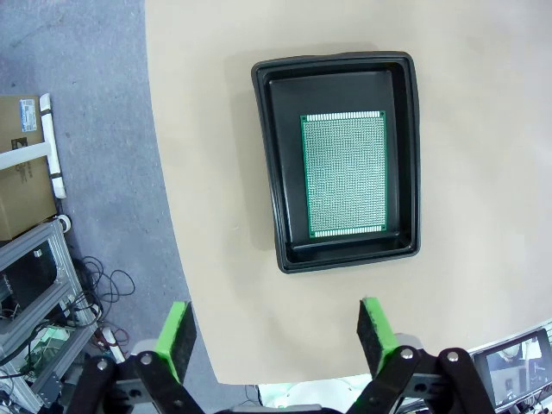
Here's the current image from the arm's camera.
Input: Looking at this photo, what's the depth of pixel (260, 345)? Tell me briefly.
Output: About 359 millimeters.
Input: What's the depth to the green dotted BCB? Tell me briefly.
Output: Maybe 289 millimeters.
